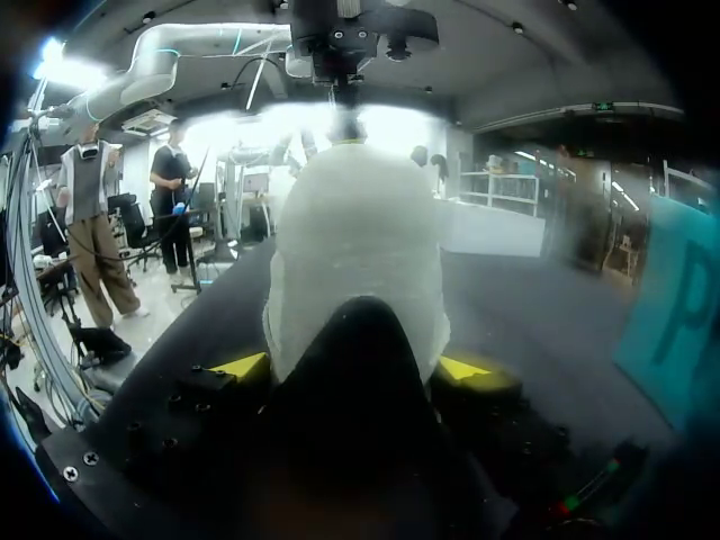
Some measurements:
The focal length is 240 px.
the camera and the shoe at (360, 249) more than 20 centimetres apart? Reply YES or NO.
NO
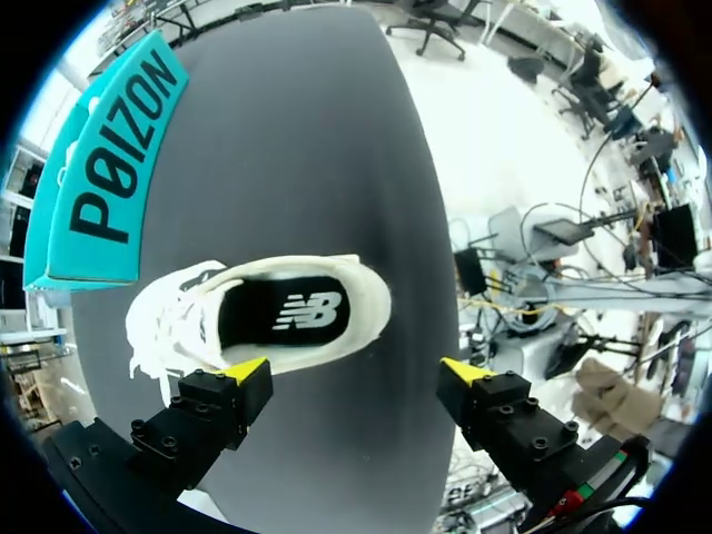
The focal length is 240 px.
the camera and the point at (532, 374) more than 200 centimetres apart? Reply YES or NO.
NO
